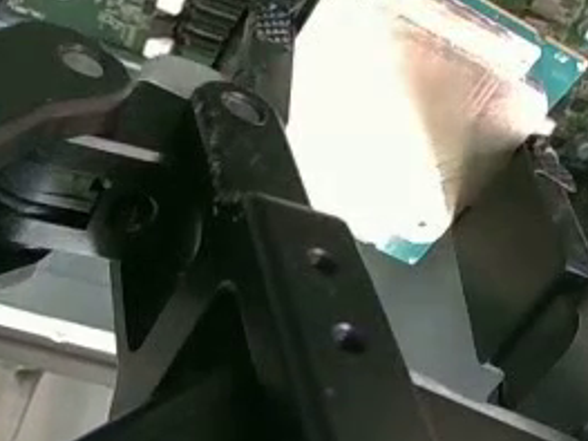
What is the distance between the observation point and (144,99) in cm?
11.4

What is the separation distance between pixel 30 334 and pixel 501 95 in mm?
141

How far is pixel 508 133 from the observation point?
0.474ft

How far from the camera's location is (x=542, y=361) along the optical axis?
11.9cm

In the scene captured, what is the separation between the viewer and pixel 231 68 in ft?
0.469

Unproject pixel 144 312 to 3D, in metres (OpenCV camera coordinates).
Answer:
(-0.017, 0.011, 0.106)

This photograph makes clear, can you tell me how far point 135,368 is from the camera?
0.342 ft

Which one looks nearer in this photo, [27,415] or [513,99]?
[513,99]

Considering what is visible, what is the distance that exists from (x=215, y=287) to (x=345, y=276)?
0.046ft

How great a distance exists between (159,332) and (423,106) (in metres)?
0.062

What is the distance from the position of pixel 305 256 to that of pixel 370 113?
62 mm

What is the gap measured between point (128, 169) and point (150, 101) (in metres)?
0.011

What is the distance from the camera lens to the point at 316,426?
6.9 centimetres

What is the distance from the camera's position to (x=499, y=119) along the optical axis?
0.470ft

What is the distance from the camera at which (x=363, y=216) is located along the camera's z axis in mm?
158

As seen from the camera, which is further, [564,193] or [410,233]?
[410,233]

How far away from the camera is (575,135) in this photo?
35.5cm

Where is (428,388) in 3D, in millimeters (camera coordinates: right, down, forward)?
(13, 17, 89)

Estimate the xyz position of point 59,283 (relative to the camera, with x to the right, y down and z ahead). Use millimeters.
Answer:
(-62, 16, 238)

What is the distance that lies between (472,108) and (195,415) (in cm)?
8.4

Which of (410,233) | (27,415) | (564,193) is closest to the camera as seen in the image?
(564,193)

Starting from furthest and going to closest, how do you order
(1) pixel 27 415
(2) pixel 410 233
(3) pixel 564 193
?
(1) pixel 27 415
(2) pixel 410 233
(3) pixel 564 193
